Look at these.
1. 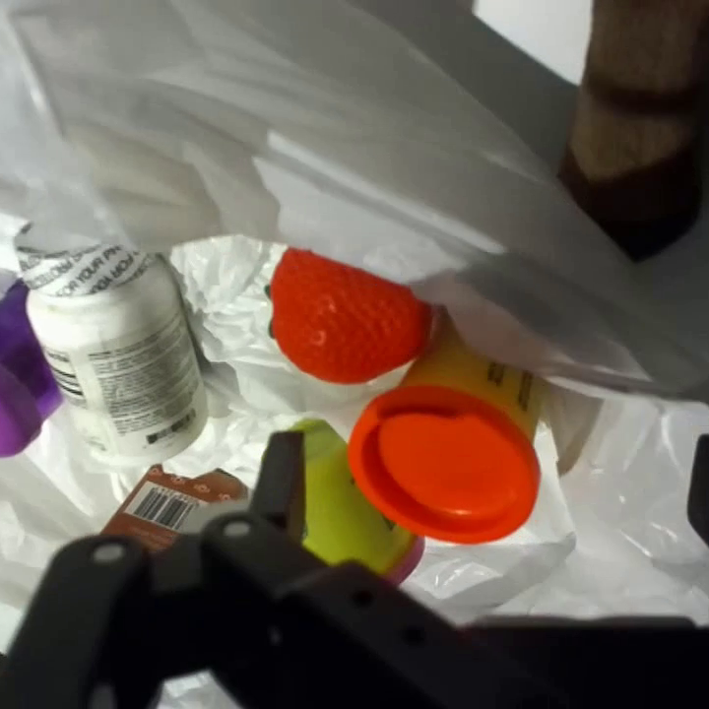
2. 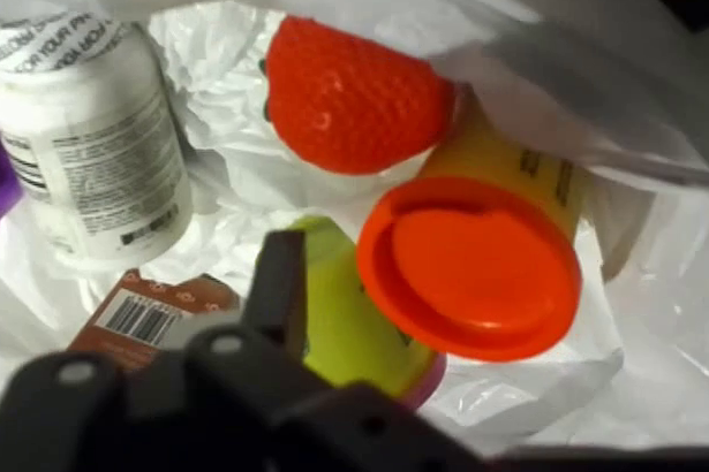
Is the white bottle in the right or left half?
left
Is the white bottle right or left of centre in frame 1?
left
